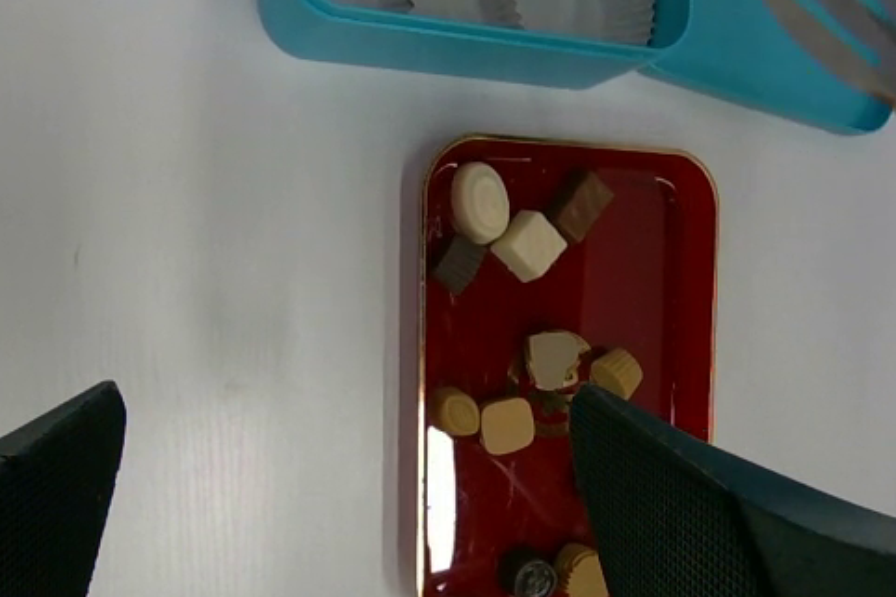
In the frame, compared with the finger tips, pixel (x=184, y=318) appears higher.
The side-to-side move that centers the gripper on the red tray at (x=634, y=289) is 0.148 metres right.
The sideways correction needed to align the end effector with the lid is 0.210 metres right.
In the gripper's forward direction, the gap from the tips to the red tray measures 0.173 metres.
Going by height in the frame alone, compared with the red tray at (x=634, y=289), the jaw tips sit lower.
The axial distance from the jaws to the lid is 0.281 metres.
